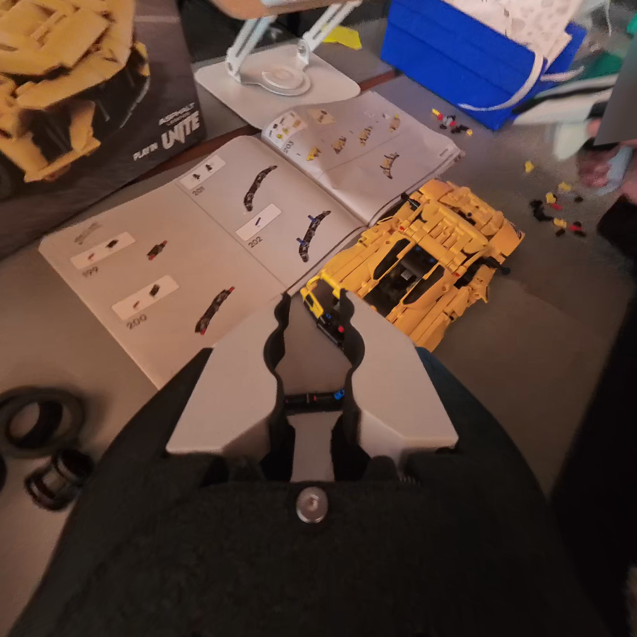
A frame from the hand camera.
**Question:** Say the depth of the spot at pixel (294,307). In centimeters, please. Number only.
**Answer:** 26.4

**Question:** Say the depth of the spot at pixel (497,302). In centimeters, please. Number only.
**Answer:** 30.9

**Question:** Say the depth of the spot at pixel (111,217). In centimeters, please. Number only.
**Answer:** 26.6

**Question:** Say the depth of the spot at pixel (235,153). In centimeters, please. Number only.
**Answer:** 31.3

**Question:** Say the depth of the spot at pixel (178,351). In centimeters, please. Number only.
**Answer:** 22.2

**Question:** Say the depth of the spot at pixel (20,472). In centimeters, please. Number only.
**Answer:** 18.0

